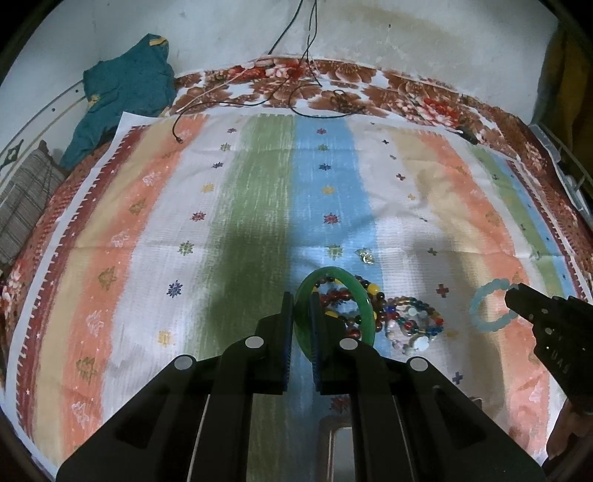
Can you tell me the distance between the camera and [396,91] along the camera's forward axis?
1.953 feet

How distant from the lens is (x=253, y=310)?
233mm

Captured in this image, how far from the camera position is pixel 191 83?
0.585 meters

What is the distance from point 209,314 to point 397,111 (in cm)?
69.1

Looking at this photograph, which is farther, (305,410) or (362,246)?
(362,246)

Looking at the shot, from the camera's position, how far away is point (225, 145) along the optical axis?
1.333 feet

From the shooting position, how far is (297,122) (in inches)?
18.40

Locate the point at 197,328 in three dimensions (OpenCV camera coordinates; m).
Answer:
(-0.109, 0.089, 0.214)

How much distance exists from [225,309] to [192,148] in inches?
13.71

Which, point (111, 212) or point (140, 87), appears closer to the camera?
point (111, 212)

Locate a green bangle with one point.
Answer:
(361, 297)

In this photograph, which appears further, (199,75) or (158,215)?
(199,75)

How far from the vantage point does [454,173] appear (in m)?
0.401

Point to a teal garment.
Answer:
[122,89]

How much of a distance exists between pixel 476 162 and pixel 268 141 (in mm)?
540

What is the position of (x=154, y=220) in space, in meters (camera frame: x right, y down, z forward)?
(-0.222, -0.036, 0.295)

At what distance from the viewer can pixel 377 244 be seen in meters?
0.285

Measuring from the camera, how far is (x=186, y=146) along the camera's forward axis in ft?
1.344

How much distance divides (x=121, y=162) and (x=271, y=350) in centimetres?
57.6
